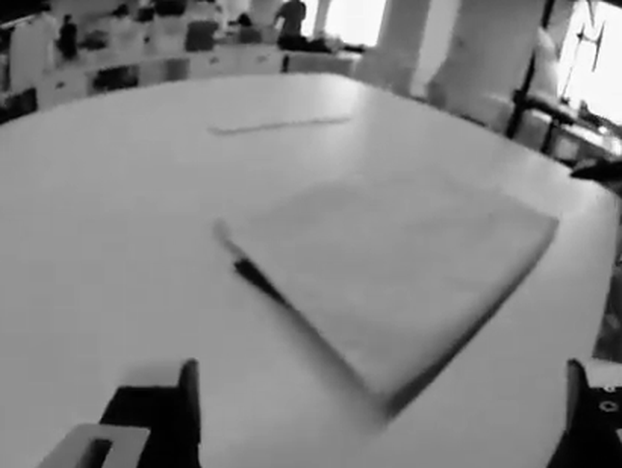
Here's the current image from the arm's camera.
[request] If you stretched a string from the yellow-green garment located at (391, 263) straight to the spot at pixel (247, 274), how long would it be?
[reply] approx 4.9 inches
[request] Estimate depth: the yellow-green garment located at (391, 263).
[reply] Around 10.8 inches.
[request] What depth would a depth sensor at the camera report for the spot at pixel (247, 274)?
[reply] That's 10.1 inches.
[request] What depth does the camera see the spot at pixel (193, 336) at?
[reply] Its depth is about 8.0 inches.
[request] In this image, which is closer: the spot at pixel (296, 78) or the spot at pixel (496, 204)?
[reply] Should be the spot at pixel (496, 204).
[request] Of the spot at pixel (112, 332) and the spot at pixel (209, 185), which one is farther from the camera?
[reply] The spot at pixel (209, 185).
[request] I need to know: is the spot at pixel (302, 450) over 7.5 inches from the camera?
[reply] No.
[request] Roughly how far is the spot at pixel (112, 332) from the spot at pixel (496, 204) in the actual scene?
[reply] Close to 18.3 inches.
